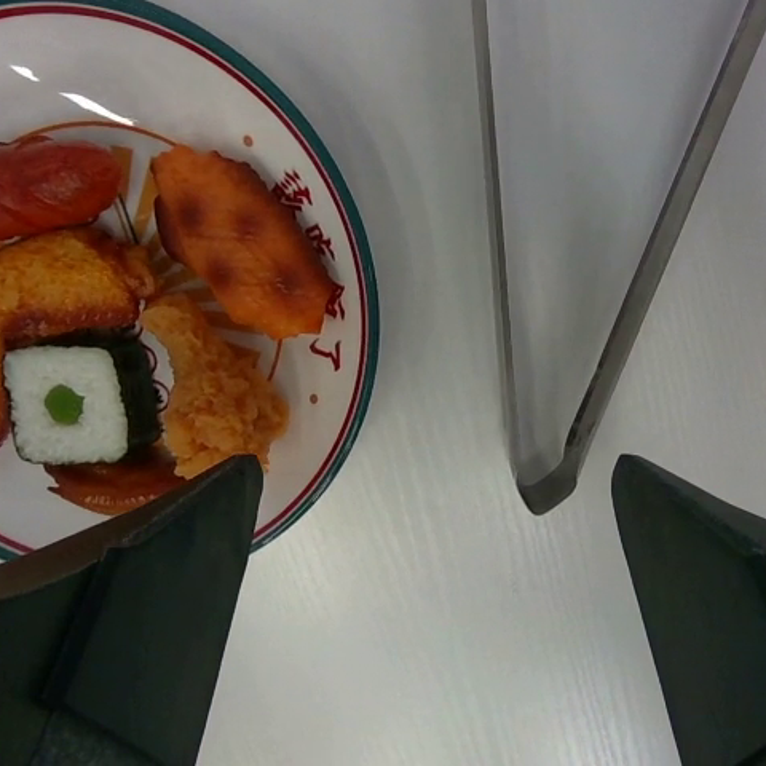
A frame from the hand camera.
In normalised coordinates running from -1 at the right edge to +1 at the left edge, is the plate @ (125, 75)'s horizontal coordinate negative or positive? positive
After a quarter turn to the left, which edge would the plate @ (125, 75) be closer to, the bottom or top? bottom
